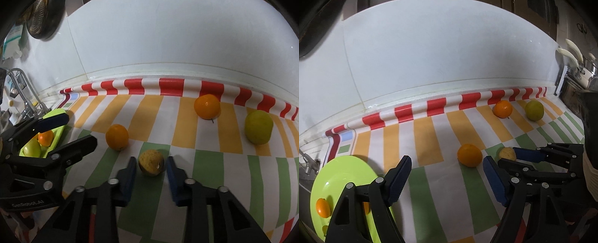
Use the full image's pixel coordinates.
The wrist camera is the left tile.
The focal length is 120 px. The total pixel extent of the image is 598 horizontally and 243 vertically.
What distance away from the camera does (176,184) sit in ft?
0.247

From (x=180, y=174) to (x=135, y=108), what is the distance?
15.0 cm

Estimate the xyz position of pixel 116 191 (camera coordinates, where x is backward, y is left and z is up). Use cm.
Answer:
(-7.0, 2.5, -4.4)

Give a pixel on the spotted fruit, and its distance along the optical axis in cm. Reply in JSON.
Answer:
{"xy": [151, 165], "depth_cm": 11.0}

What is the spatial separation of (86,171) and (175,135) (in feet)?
0.445

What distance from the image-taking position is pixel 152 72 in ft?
0.679

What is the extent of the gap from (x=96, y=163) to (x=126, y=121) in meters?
0.083

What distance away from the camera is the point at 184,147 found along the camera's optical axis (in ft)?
0.464

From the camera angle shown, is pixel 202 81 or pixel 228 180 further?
pixel 202 81

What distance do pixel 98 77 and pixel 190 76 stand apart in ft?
0.711

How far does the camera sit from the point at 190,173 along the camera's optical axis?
11.8 centimetres

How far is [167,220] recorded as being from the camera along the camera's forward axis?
0.087 meters

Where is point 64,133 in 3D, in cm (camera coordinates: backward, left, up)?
(-19.6, 18.6, -1.1)

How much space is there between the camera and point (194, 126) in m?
0.160

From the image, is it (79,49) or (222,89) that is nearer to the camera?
(222,89)

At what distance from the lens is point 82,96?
29.0 centimetres

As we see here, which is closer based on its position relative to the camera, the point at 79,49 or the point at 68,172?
the point at 68,172

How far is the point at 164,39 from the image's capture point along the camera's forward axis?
0.153m
